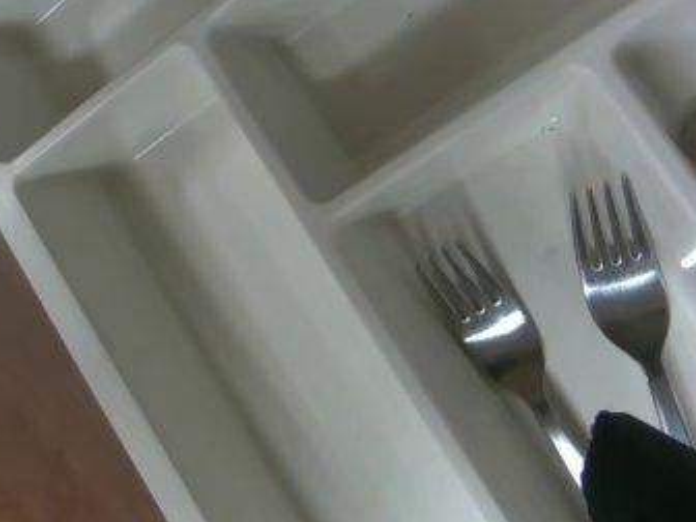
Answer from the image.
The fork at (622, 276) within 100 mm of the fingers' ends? nope
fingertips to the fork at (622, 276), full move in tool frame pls right by 130 mm, down by 54 mm, forward by 136 mm
